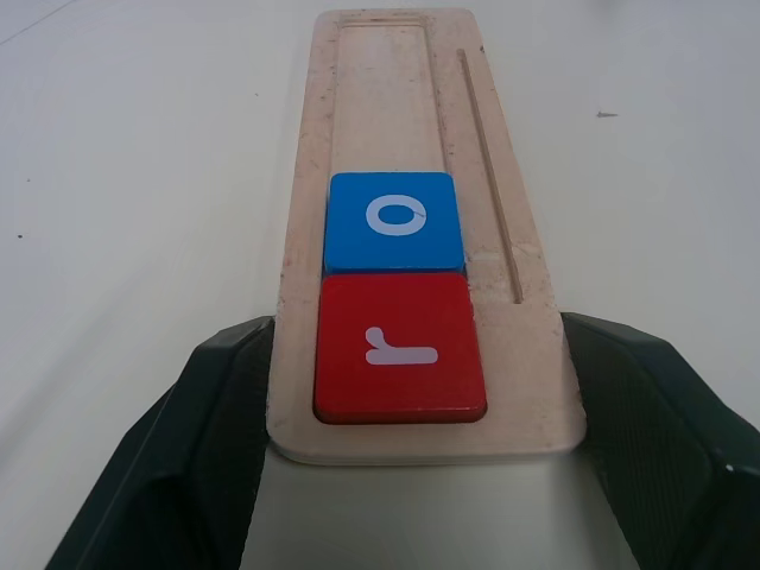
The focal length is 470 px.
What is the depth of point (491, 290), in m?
0.102
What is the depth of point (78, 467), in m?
0.088
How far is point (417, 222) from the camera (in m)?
0.110
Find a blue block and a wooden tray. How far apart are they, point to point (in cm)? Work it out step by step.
Blue block: at (392, 220), depth ≈ 11.0 cm
Wooden tray: at (401, 97), depth ≈ 14.6 cm
Offset in the image plane ≈ 4.4 cm
Depth offset = 14.6 - 11.0 = 3.6 cm
Straight-line distance = √(offset in the image plane² + depth offset²) = √(4.4² + 3.6²) = 5.7 cm
